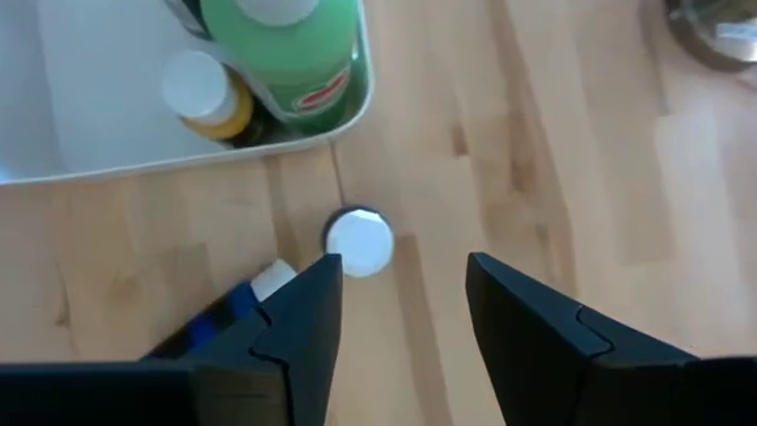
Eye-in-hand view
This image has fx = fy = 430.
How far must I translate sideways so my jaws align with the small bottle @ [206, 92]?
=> 76mm left.
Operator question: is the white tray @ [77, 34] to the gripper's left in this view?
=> Yes.
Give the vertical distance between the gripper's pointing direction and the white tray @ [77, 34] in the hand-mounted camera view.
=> 60mm up.
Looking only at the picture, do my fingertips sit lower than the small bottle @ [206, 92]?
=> Yes.
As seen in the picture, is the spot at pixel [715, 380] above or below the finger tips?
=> Below.
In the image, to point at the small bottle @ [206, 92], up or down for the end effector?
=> Up.
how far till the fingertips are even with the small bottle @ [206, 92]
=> 74mm.
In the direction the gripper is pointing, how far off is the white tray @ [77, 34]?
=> 181mm.
